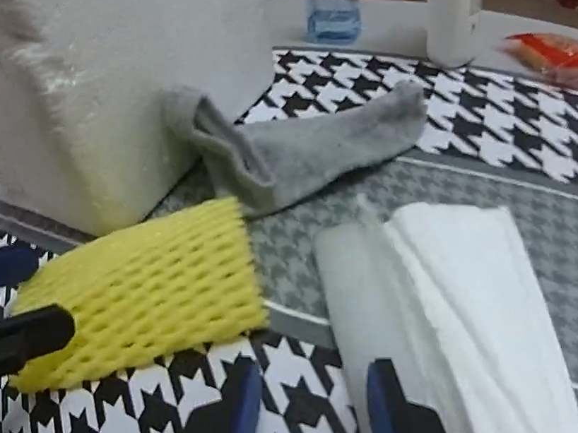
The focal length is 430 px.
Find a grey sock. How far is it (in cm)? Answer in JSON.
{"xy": [270, 164], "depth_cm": 20.1}
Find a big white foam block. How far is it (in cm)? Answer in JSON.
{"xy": [46, 37], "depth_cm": 12.3}
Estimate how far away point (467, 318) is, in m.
0.144
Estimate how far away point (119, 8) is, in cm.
14.8
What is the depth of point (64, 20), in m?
0.127
